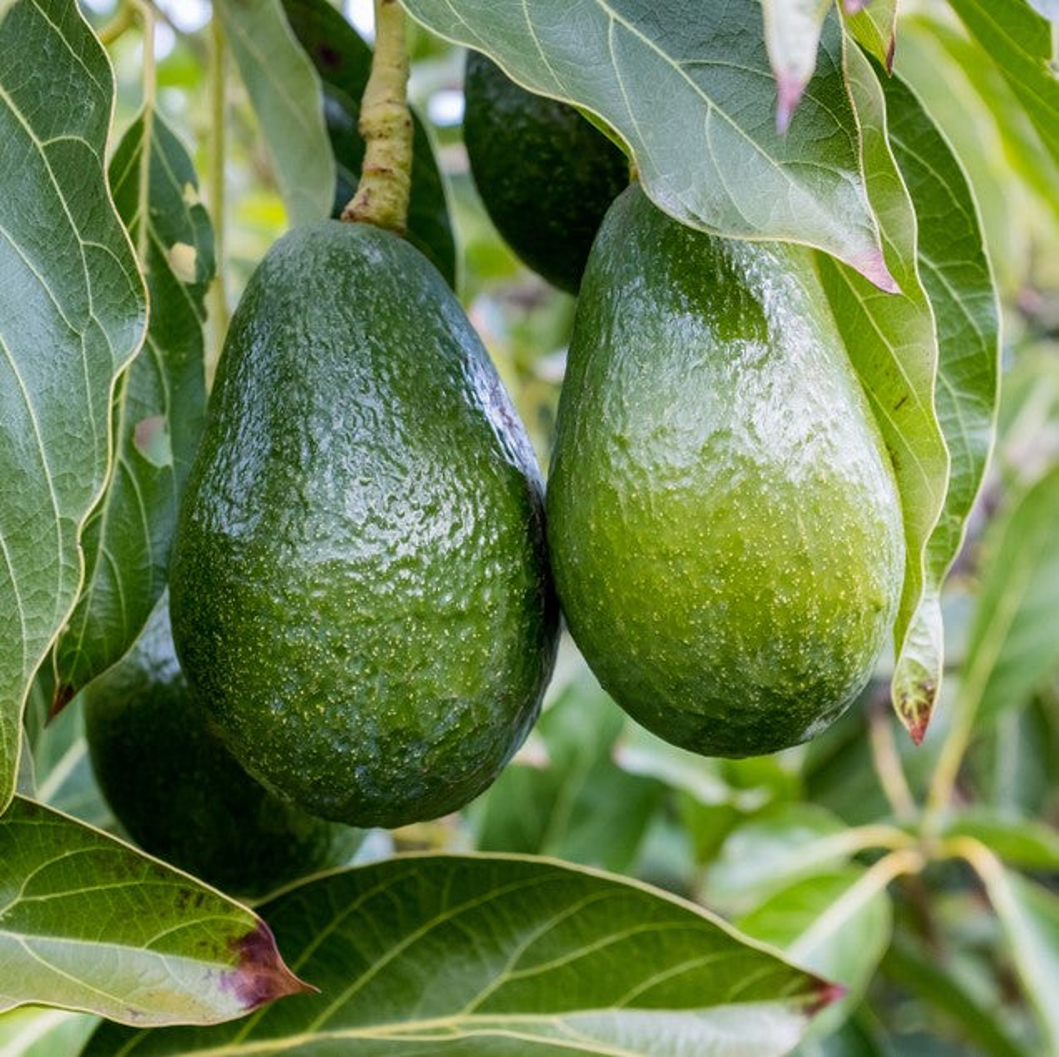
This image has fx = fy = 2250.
Can you tell me whether the spot at pixel [348, 172] or the spot at pixel [353, 456] is closer to the camera?
Answer:
The spot at pixel [353, 456]
What's the depth of the drooping leaf at [898, 392] in this frame in inches? No need to be exact. Write numbers in words.
Answer:
Sixteen inches
What's the depth of the spot at pixel [785, 540] in this frame in inches? No need to be exact. Write numbers in words.
Answer:
Fifteen inches
I'm wondering how far the spot at pixel [348, 172] is from the drooping leaf at [898, 392]. Use inches. No need to be exact. Write numbers in words.
Answer:
Six inches
Report the point-to-point distance between the spot at pixel [785, 540] and the spot at pixel [353, 456]. Use inches. No need to be exact. Write numbers in words.
Answer:
Three inches
Estimate the distance between the camera and the spot at pixel [453, 395]. Use inches. No need to be exact. Write numbers in words.
Answer:
Sixteen inches
